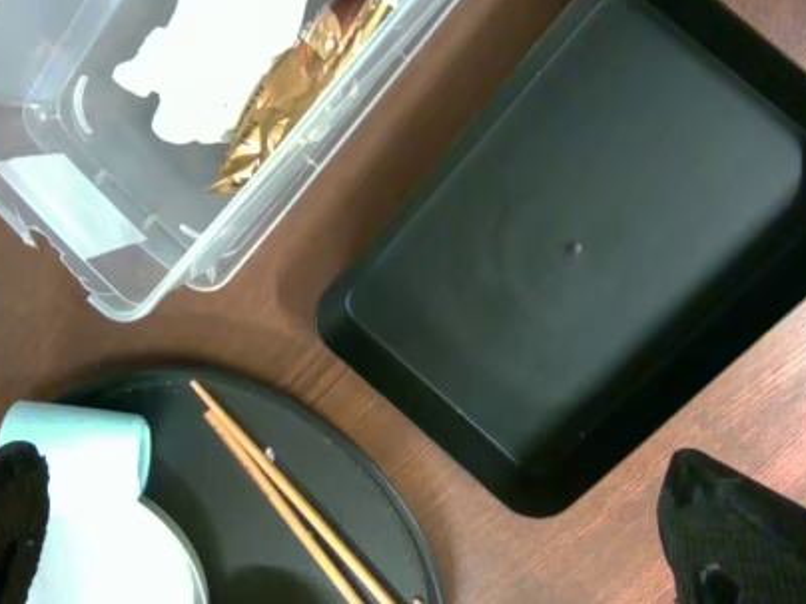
For alignment with the brown sachet, how should the TCP move sideways and vertically in the tool frame? Use a full sentence.
In its own frame, the gripper should go toward the brown sachet by 2.8 centimetres to the left and 0.5 centimetres up.

